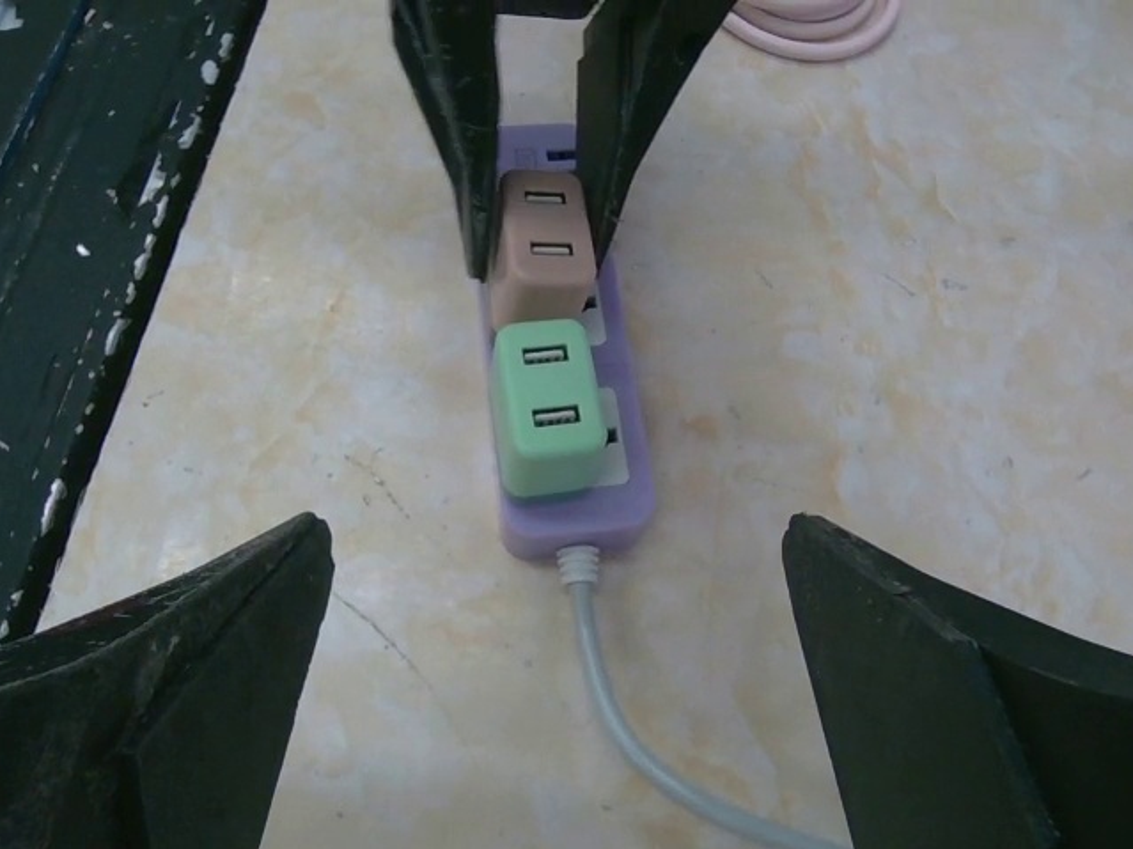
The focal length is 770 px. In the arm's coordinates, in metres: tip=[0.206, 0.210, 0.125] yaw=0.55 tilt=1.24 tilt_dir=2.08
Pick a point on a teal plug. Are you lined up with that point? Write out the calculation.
Teal plug: at (541, 389)
Going straight down, the gripper lands at: (524, 615)
Offset right in the image ≈ -0.002 m
Offset up in the image ≈ 0.049 m
Image right, in the arm's axes = (cos(yaw), sin(yaw)) = (cos(0.55), sin(0.55)) = (0.853, 0.523)
Image up, in the arm's axes = (-sin(yaw), cos(yaw)) = (-0.523, 0.853)
Move = offset right · image right + offset up · image up = -0.002 · (0.853, 0.523) + 0.049 · (-0.523, 0.853) = (-0.027, 0.041) m
New position = tip + move = (0.206, 0.210) + (-0.027, 0.041) = (0.179, 0.251) m
Distance to move = √((-0.027)² + 0.041²) = 0.049 m
Lined up (within 0.02 m)? 0.049 ≥ 0.02, so no
